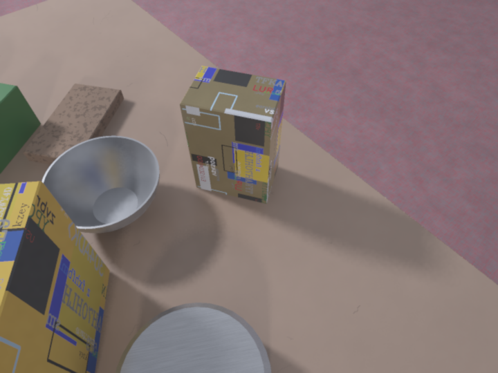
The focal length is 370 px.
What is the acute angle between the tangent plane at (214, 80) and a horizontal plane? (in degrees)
approximately 0°
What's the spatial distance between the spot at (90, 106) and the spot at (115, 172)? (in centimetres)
approximately 8.9 cm
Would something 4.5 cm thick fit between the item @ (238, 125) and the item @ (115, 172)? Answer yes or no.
no
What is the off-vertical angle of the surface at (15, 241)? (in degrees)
approximately 90°
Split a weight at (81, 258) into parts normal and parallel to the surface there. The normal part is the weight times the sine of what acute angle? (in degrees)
approximately 0°
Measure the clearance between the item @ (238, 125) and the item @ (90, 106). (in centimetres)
approximately 10.4 cm
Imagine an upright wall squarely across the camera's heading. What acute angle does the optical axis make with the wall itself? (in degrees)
approximately 36°
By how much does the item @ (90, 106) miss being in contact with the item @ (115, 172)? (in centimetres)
approximately 2.0 cm
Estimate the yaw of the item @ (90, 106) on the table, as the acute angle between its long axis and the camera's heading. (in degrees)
approximately 12°
